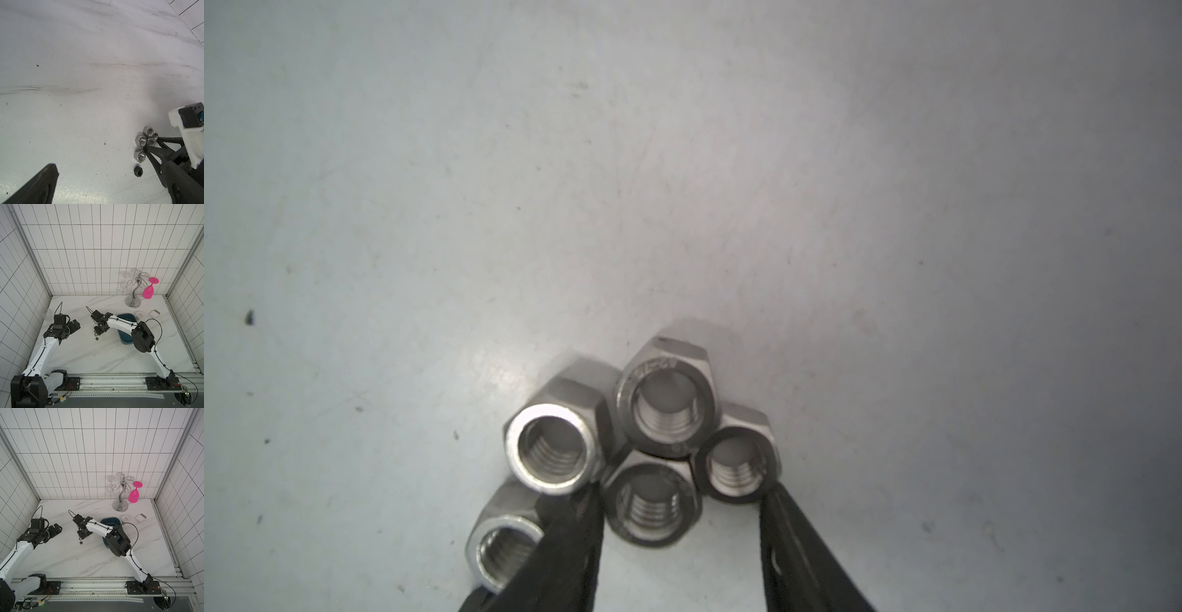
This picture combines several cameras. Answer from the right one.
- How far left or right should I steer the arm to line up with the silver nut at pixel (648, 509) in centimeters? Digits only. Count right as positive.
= -1.0
